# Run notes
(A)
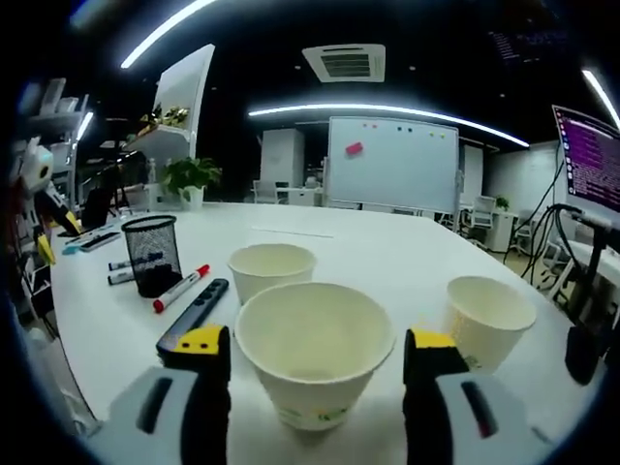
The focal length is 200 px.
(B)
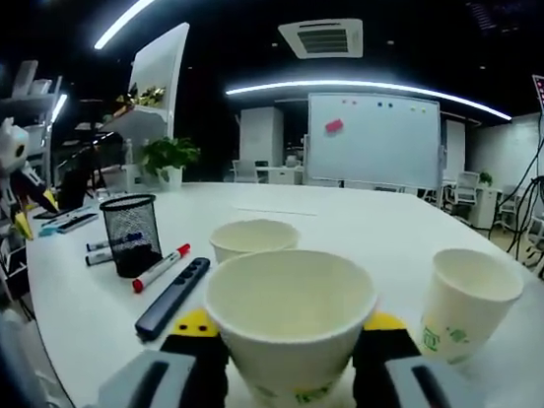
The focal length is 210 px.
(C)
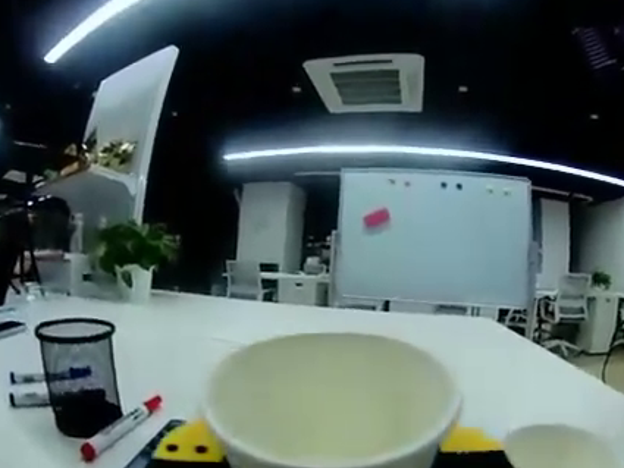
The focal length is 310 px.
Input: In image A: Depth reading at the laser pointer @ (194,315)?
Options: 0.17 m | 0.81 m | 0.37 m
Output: 0.17 m
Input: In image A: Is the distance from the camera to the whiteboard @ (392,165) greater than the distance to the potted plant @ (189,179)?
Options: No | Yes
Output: Yes
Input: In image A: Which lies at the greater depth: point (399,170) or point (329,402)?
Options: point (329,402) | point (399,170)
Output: point (399,170)
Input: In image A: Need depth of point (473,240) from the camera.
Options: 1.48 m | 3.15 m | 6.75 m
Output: 3.15 m
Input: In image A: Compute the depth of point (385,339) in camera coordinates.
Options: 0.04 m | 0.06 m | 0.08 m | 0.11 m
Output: 0.08 m
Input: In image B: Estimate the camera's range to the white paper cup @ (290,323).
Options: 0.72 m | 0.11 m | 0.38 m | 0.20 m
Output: 0.11 m
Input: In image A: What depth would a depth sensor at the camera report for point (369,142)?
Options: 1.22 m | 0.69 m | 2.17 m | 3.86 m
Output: 1.22 m
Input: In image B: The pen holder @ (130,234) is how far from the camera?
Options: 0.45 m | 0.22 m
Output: 0.22 m
